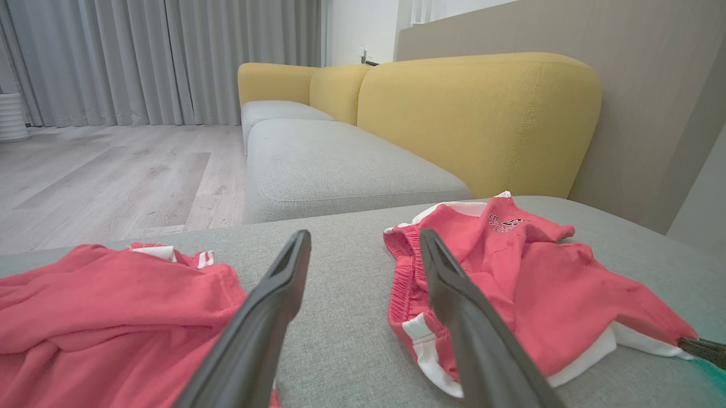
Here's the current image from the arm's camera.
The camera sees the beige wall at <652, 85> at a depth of 65cm.
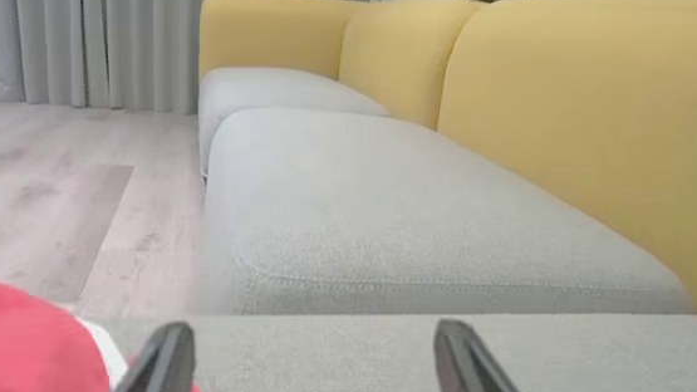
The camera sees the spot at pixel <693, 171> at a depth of 83cm.
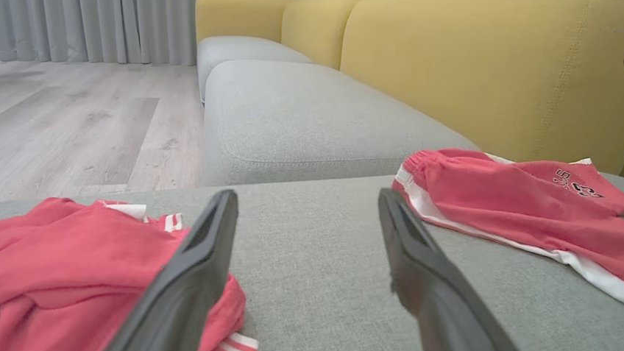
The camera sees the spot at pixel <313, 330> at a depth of 22cm.
